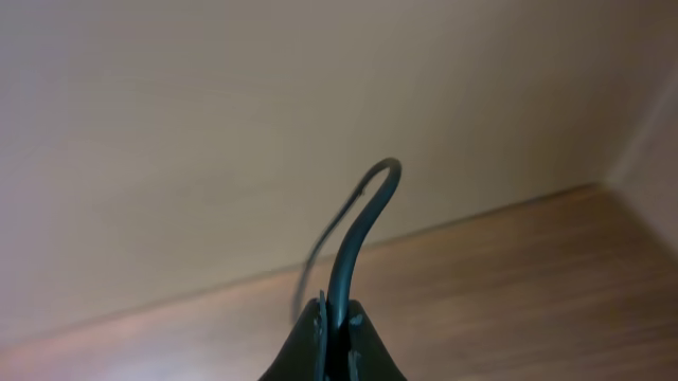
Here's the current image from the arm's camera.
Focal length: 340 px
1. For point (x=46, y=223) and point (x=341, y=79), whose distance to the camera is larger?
point (x=46, y=223)
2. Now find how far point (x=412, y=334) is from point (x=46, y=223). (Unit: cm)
approx. 55.6 centimetres
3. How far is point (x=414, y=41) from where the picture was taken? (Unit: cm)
approx. 37.6 centimetres
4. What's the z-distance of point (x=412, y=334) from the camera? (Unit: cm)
approx. 53.7 centimetres
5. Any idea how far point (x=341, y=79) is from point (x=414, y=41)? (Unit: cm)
approx. 9.0 centimetres
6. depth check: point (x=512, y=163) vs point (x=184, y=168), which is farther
point (x=512, y=163)
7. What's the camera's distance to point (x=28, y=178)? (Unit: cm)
approx. 41.2 centimetres
